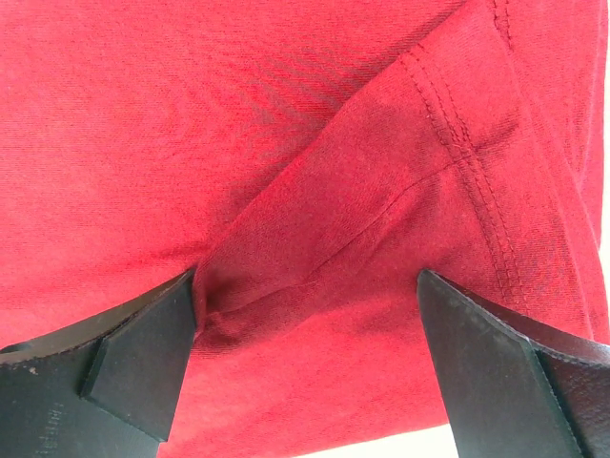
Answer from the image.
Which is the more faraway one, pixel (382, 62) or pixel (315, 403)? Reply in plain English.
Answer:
Of pixel (382, 62) and pixel (315, 403), the more distant from the viewpoint is pixel (315, 403).
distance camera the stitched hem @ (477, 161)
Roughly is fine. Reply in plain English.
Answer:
Measured from the camera, the stitched hem @ (477, 161) is 0.12 m away.
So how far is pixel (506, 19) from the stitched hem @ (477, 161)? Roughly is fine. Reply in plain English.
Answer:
The real-world distance between pixel (506, 19) and the stitched hem @ (477, 161) is approximately 0.04 m.
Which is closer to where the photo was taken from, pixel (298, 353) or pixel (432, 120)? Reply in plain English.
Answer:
From the camera's viewpoint, the closer of pixel (298, 353) and pixel (432, 120) is pixel (432, 120).
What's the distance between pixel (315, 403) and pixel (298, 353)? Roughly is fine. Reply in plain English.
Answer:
The distance from pixel (315, 403) to pixel (298, 353) is 0.03 m.
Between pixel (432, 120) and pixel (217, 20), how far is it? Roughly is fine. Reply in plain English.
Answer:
Taking depth into account, pixel (217, 20) and pixel (432, 120) are 0.07 m apart.
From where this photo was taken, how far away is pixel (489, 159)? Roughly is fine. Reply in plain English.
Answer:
The estimated depth of pixel (489, 159) from the camera is 0.12 m.
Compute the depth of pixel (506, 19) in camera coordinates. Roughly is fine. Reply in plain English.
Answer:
The depth at pixel (506, 19) is 0.11 m.
